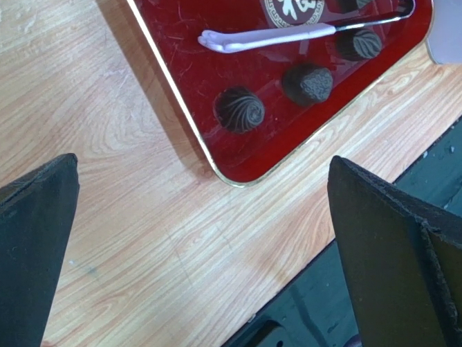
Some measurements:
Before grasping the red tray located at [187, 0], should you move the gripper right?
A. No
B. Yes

A

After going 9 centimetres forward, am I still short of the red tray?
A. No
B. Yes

B

